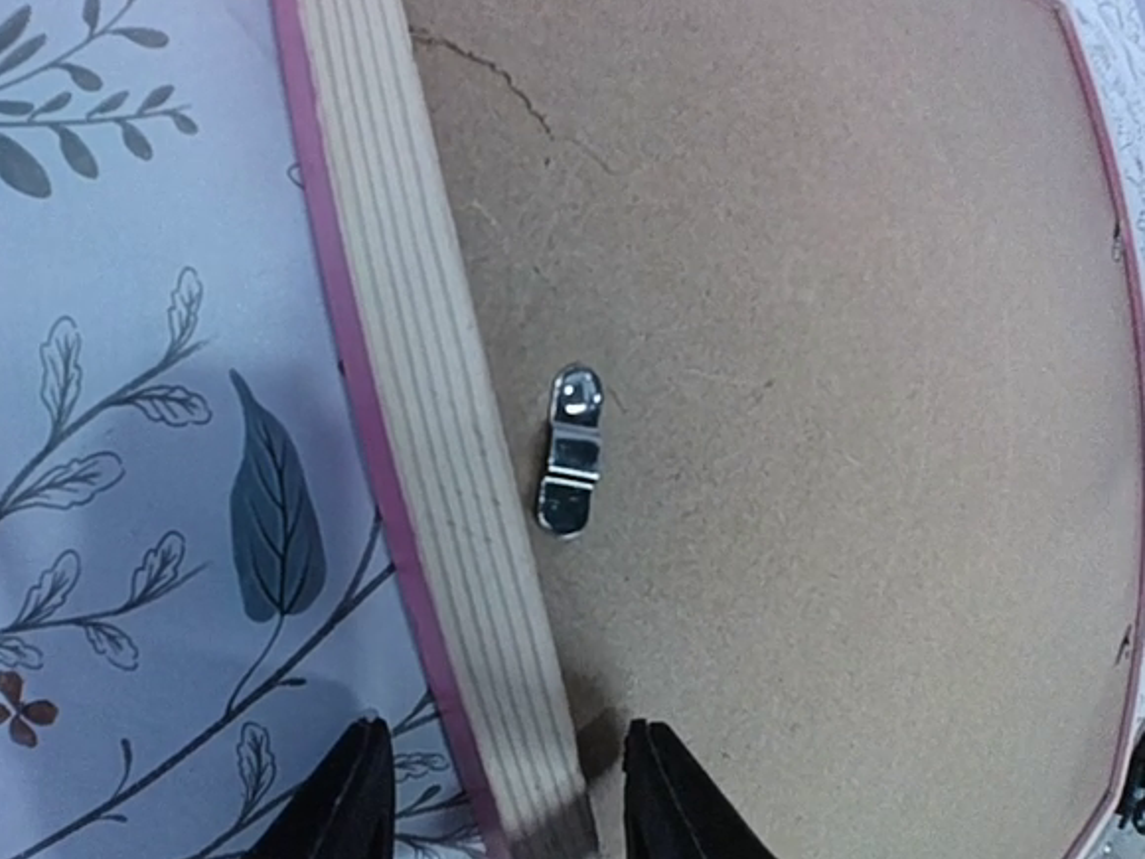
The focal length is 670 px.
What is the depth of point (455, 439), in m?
0.08
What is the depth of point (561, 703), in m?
0.09
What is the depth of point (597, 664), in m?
0.10
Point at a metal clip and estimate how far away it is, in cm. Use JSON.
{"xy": [573, 472], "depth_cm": 9.2}
